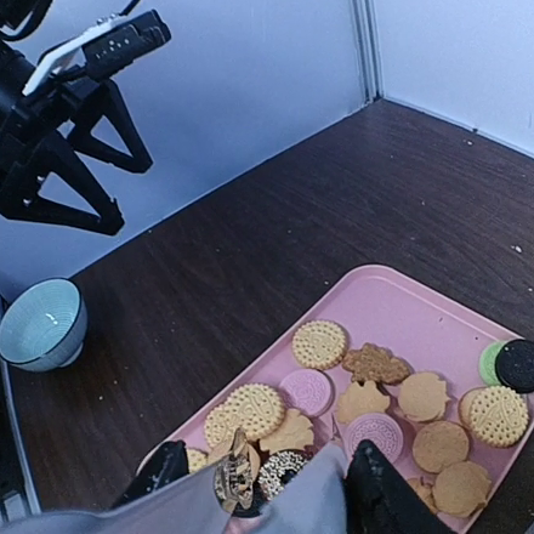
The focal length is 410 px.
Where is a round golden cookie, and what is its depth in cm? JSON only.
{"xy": [318, 340], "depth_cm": 34.7}
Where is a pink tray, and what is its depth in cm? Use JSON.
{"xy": [388, 310], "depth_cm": 36.3}
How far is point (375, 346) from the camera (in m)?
0.334
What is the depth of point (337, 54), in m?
0.650
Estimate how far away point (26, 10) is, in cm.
22.3
